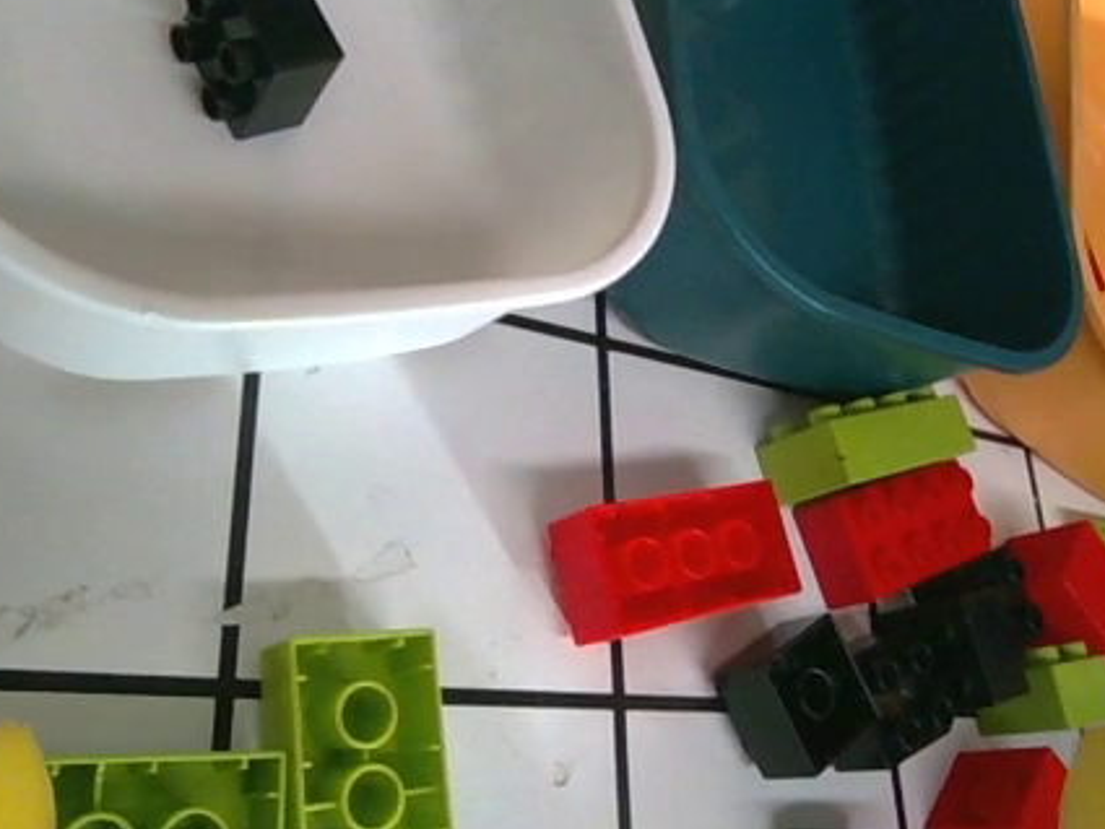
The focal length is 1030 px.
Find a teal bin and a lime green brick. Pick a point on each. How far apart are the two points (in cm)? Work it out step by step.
Teal bin: pixel (864, 240), depth ≈ 37.5 cm
Lime green brick: pixel (864, 440), depth ≈ 29.6 cm
Gap across the image ≈ 7.4 cm
Depth gap = 37.5 - 29.6 = 7.9 cm
Total distance = √(gap across the image² + depth gap²) = √(7.4² + 7.9²) = 10.8 cm
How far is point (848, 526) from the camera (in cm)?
30.0
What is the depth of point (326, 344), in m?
0.222
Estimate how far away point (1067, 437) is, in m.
0.370
